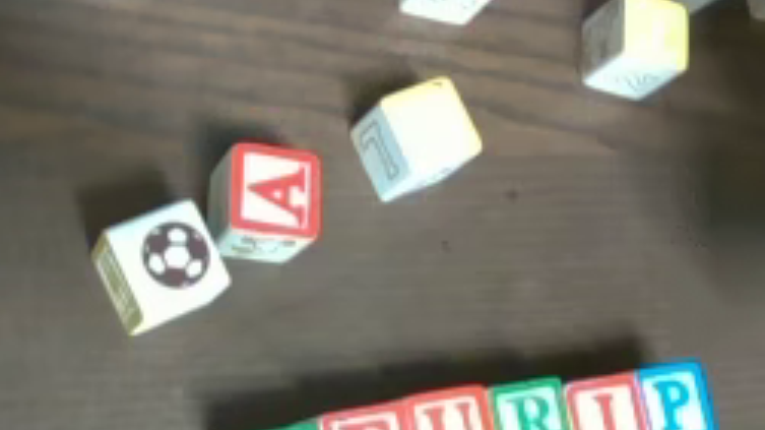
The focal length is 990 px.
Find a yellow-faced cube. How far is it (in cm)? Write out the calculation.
Location: (635, 28)
Edges: (583, 44), (687, 44)
Size in pixels = 687 - 583 = 104 px
Actual size: about 4.0 cm
Depth = focal length * actual size / size in pixels = 990 * 4.0 / 104 = 38.1 cm
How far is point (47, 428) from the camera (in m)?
0.31
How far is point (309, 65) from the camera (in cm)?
36.8
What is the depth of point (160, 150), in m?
0.34
